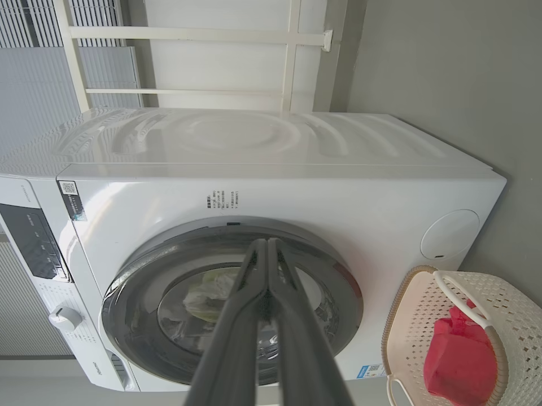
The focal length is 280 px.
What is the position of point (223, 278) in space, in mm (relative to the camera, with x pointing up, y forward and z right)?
(-127, 462, -80)

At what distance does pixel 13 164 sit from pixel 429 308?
0.725m

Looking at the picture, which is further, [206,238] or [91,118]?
[91,118]

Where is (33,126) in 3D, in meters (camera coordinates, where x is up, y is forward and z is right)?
(0.298, 1.007, -0.922)

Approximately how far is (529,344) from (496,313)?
1.76 inches

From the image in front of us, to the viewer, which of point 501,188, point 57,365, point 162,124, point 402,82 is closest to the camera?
point 501,188

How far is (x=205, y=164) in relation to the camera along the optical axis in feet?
1.340

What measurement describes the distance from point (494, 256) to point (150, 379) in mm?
709

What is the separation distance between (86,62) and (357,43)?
0.933 meters

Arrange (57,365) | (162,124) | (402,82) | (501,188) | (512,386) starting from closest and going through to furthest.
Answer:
(512,386) < (501,188) < (162,124) < (402,82) < (57,365)

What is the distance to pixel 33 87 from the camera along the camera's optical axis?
37.04 inches

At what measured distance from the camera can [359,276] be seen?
478mm

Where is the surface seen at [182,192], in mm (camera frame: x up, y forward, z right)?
(15, 364, -118)

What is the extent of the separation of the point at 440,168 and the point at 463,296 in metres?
0.198

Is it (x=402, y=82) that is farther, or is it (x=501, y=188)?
(x=402, y=82)

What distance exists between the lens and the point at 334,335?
0.510m

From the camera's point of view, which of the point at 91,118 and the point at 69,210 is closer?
the point at 69,210

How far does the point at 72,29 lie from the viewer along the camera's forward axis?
0.811 metres

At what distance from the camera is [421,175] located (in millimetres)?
406

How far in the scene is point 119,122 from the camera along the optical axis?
576 millimetres

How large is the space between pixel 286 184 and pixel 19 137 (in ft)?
4.028

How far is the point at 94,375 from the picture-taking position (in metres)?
0.582

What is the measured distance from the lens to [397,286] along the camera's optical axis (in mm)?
503
